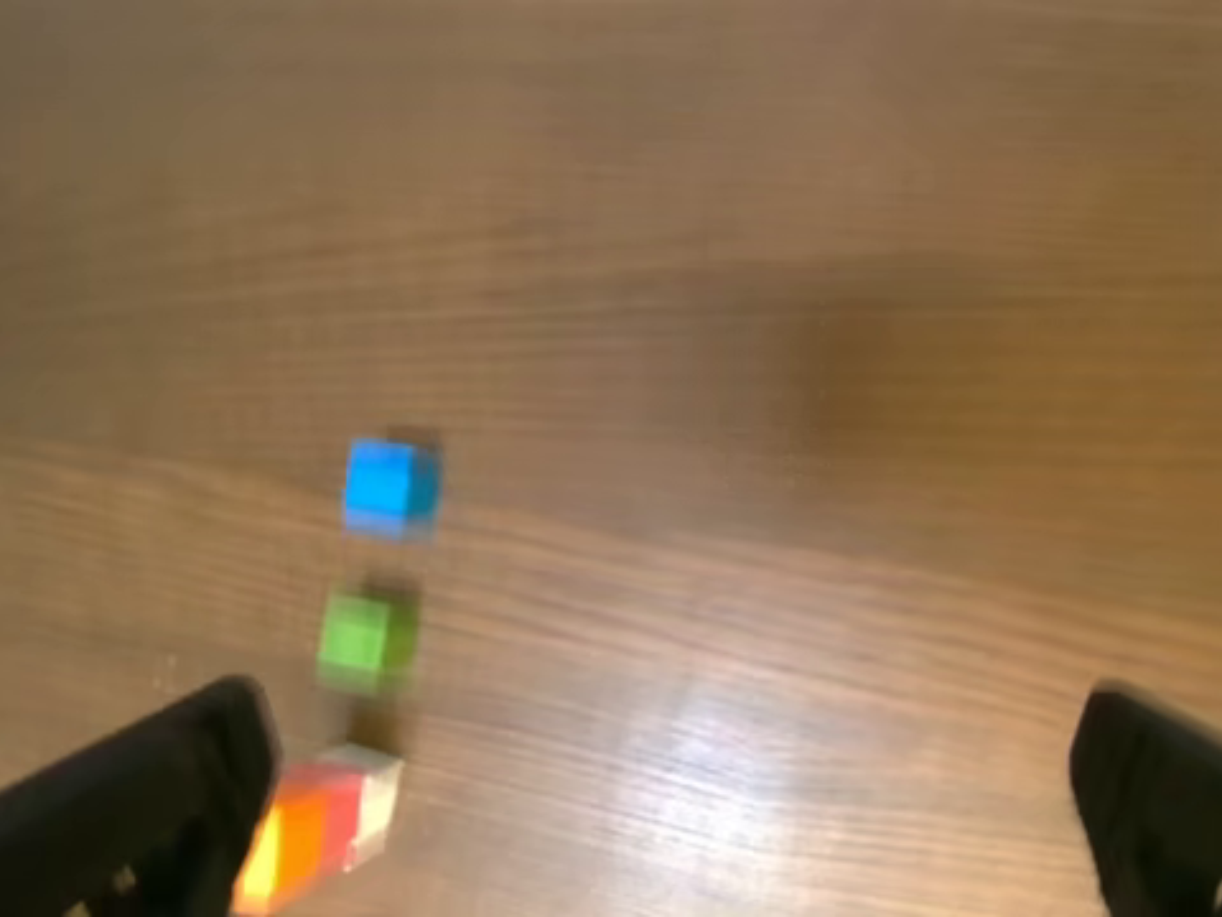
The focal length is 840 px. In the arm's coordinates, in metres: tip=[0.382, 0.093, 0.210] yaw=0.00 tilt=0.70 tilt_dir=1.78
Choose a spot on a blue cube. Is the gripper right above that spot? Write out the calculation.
Blue cube: pixel (393, 485)
Going straight down, the gripper lands at: (774, 659)
Offset right in the picture ≈ -0.149 m
Offset up in the picture ≈ 0.065 m
Picture right, in the arm's axes = (cos(yaw), sin(yaw)) = (cos(0.00), sin(0.00)) = (1.000, 0.000)
Picture up, in the arm's axes = (-sin(yaw), cos(yaw)) = (0.000, 1.000)
Move = offset right × picture right + offset up × picture up = -0.149 × (1.000, 0.000) + 0.065 × (0.000, 1.000) = (-0.149, 0.065) m
Goal = tip + move = (0.382, 0.093) + (-0.149, 0.065) = (0.233, 0.158) m
Distance to move = √((-0.149)² + 0.065²) = 0.163 m
Lined up (within 0.02 m)? 0.163 ≥ 0.02, so no
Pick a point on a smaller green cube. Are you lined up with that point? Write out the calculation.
Smaller green cube: pixel (370, 622)
Going straight down, the gripper lands at: (774, 659)
Offset right in the picture ≈ -0.160 m
Offset up in the picture ≈ 0.011 m
Picture right, in the arm's axes = (cos(yaw), sin(yaw)) = (cos(0.00), sin(0.00)) = (1.000, 0.000)
Picture up, in the arm's axes = (-sin(yaw), cos(yaw)) = (0.000, 1.000)
Move = offset right × picture right + offset up × picture up = -0.160 × (1.000, 0.000) + 0.011 × (0.000, 1.000) = (-0.160, 0.011) m
Goal = tip + move = (0.382, 0.093) + (-0.160, 0.011) = (0.222, 0.104) m
Distance to move = √((-0.160)² + 0.011²) = 0.160 m
Lined up (within 0.02 m)? 0.160 ≥ 0.02, so no
